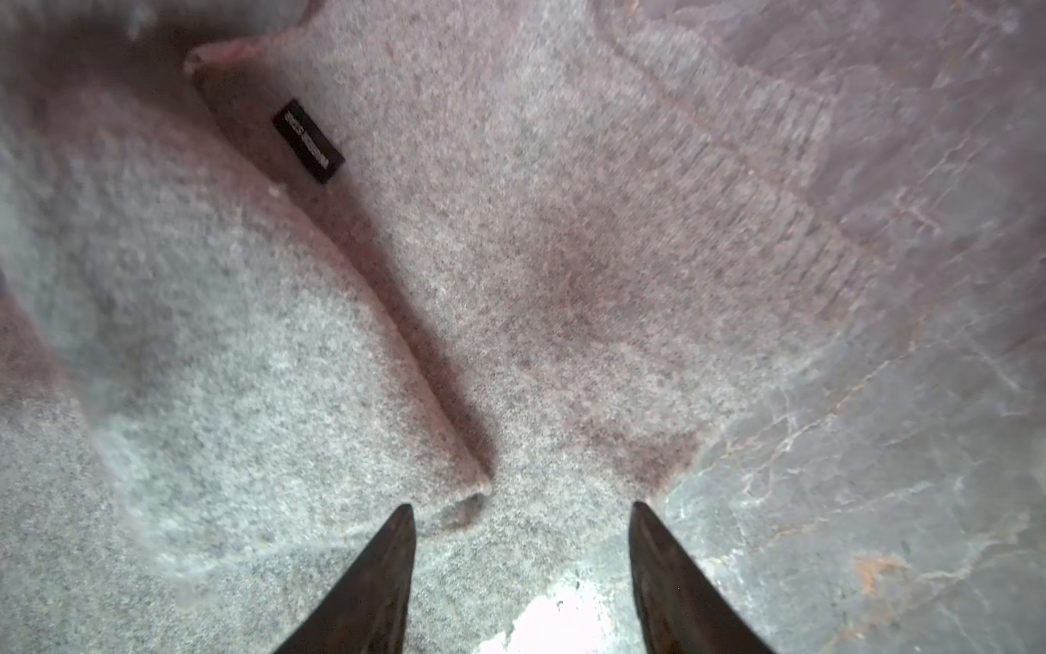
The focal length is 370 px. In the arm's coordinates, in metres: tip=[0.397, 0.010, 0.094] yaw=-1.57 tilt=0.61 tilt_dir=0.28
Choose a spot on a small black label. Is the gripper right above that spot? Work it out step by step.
Small black label: pixel (309, 141)
Spot straight below the gripper: (549, 462)
Error right in the picture ≈ -0.111 m
Error up in the picture ≈ 0.137 m
Picture right, in the arm's axes = (cos(yaw), sin(yaw)) = (cos(-1.57), sin(-1.57)) = (0.001, -1.000)
Picture up, in the arm's axes = (-sin(yaw), cos(yaw)) = (1.000, 0.001)
Move = error right × picture right + error up × picture up = -0.111 × (0.001, -1.000) + 0.137 × (1.000, 0.001) = (0.137, 0.111) m
New position = tip + move = (0.397, 0.010) + (0.137, 0.111) = (0.534, 0.121) m
Length of the move = √(0.137² + 0.111²) = 0.176 m
Lined up (within 0.02 m)? 0.176 ≥ 0.02, so no
